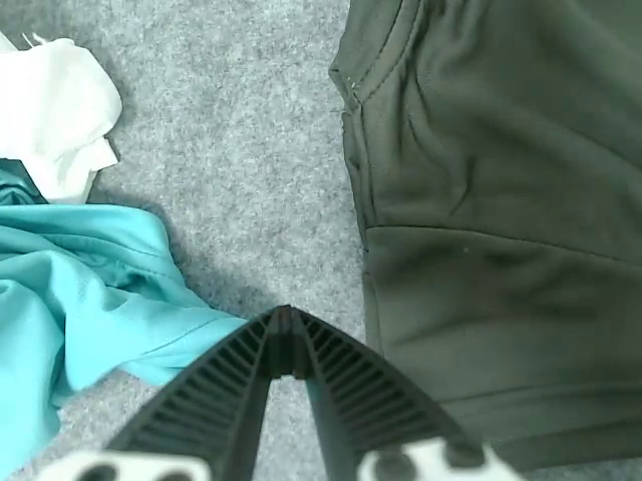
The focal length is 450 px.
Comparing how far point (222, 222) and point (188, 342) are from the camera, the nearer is point (188, 342).
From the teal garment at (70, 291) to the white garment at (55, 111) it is 7.5 cm.
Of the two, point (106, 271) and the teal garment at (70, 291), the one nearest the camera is the teal garment at (70, 291).
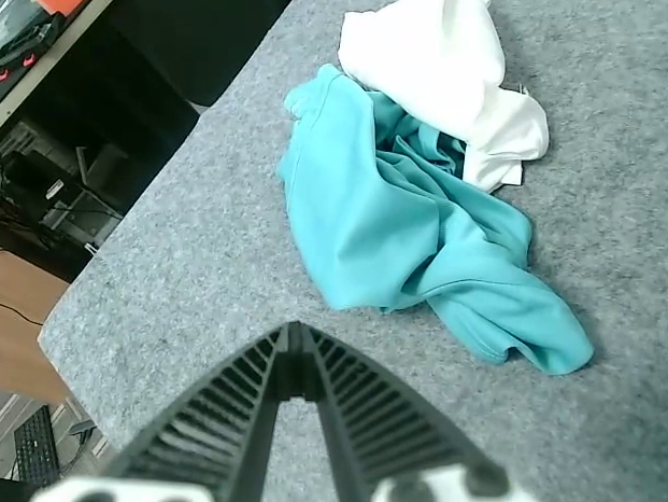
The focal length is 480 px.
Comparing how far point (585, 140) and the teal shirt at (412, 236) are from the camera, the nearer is the teal shirt at (412, 236).
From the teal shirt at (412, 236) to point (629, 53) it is 19.2 cm.
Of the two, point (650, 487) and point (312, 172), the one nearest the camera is point (650, 487).
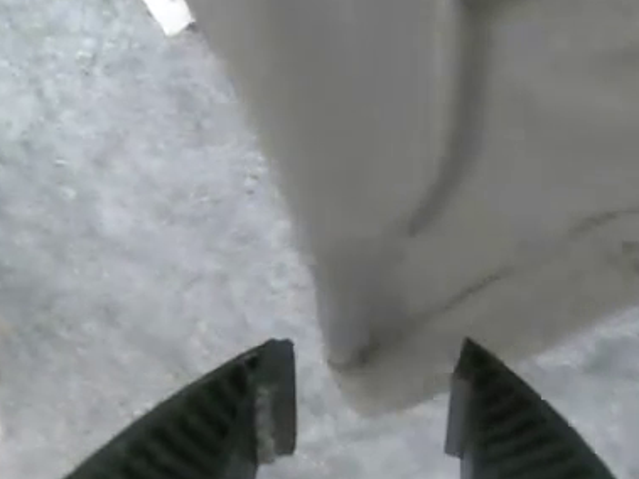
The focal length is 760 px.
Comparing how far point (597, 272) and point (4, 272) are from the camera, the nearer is point (597, 272).
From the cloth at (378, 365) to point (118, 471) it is 7.9 cm.
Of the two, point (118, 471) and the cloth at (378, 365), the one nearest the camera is point (118, 471).
